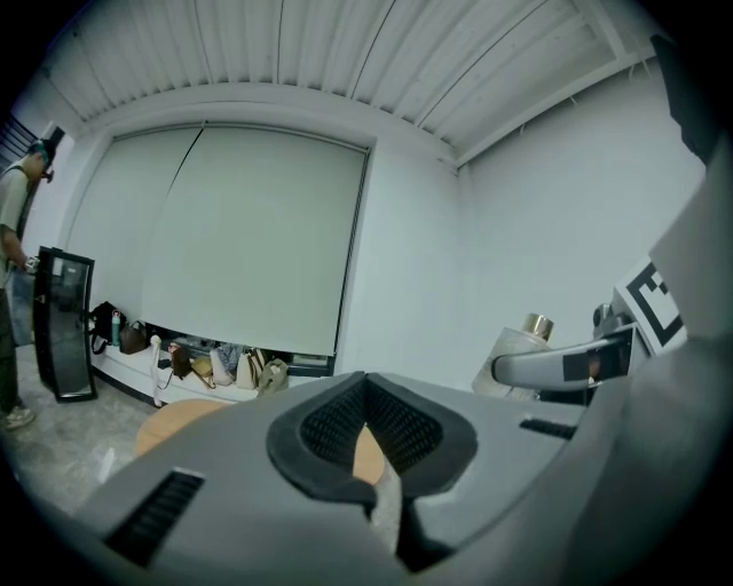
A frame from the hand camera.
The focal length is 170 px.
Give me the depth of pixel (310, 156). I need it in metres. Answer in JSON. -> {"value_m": 1.36}
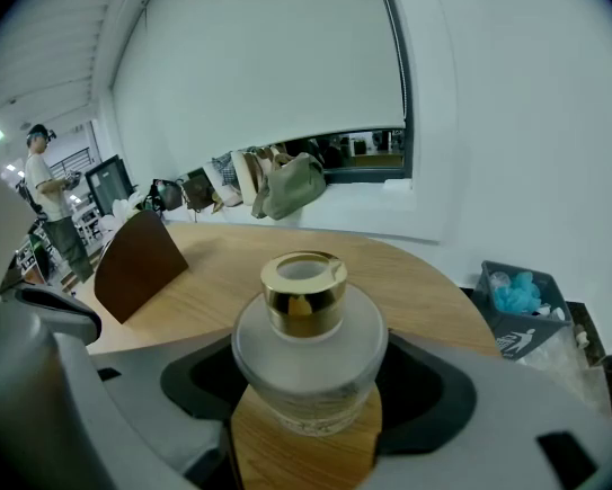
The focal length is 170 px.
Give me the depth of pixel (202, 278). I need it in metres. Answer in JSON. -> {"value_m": 0.24}
